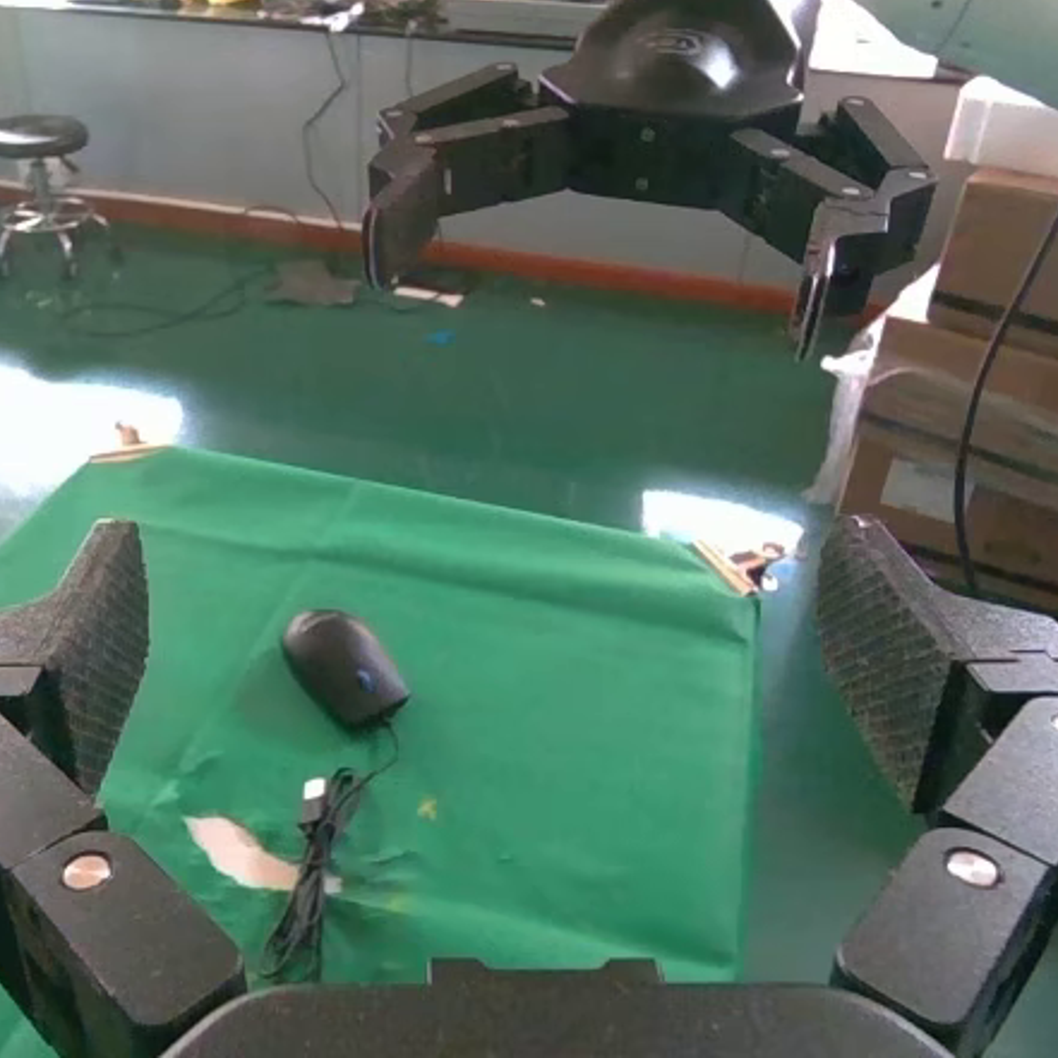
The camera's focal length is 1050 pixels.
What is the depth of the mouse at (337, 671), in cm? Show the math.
Actual size ≈ 5.4 cm
Edge pixels: (311, 698), (372, 637)
Size in pixels = sqrt((372 - 311)^2 + (698 - 637)^2) = 86 px
Distance from the camera = focal length * actual size / size in pixels = 1050 * 5.4 / 86 = 65.9 cm
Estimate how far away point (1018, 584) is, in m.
1.723
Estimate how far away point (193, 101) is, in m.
3.040
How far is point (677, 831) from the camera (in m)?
0.600
